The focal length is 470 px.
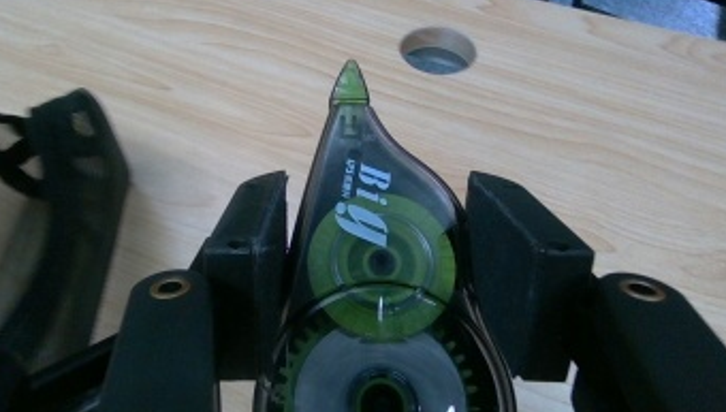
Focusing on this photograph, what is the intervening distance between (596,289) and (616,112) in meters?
0.242

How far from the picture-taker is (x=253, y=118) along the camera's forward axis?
26.7 cm

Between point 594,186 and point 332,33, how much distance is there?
7.47 inches

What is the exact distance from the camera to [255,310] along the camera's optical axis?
0.073 m

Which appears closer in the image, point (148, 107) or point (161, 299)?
point (161, 299)

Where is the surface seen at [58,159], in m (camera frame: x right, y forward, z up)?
(-0.110, 0.160, 0.017)

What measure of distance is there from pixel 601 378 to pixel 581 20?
324 mm

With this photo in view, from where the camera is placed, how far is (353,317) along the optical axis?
0.271 feet

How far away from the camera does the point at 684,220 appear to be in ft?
0.776

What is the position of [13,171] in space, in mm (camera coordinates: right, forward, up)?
(-171, 213, 17)

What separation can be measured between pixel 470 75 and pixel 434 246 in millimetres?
229

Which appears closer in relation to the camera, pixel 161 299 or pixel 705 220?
pixel 161 299

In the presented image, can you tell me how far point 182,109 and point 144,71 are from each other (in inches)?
1.88

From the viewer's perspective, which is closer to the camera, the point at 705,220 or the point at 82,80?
the point at 705,220

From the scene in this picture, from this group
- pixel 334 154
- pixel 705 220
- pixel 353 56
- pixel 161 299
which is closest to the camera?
pixel 161 299

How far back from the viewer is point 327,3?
0.333m

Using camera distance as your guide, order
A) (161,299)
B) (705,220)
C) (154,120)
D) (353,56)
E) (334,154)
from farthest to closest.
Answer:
(353,56) > (154,120) > (705,220) > (334,154) > (161,299)

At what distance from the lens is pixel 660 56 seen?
306 mm

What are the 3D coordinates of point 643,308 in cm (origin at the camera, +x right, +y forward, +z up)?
(3.8, 6.7, -1.4)

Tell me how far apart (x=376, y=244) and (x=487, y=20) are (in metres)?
0.287

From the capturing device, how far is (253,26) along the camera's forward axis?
1.039 feet

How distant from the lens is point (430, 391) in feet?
0.269

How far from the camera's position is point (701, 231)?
23.3 cm
